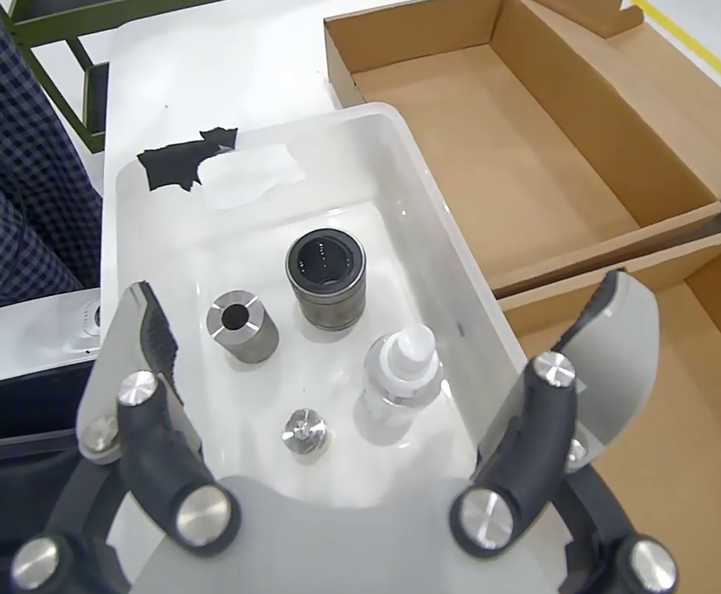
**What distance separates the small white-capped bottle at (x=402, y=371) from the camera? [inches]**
6.4 inches

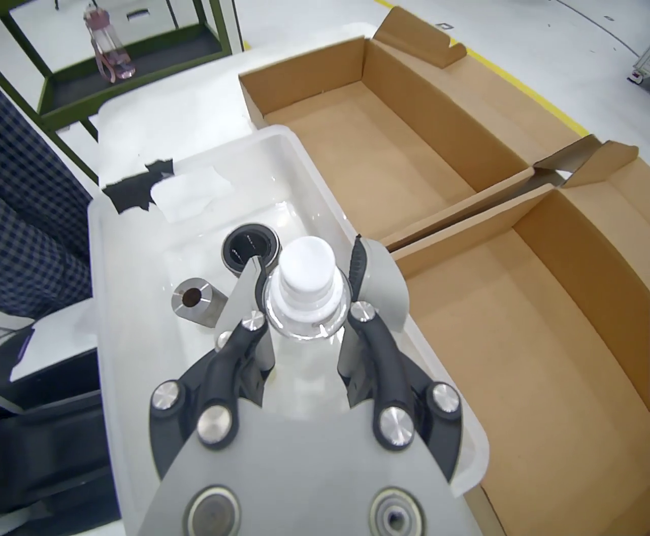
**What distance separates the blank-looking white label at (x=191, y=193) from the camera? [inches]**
9.8 inches

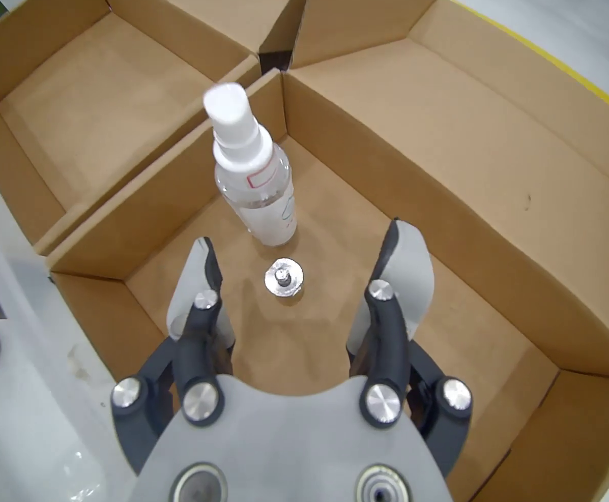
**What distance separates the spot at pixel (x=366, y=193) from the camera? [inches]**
8.3 inches

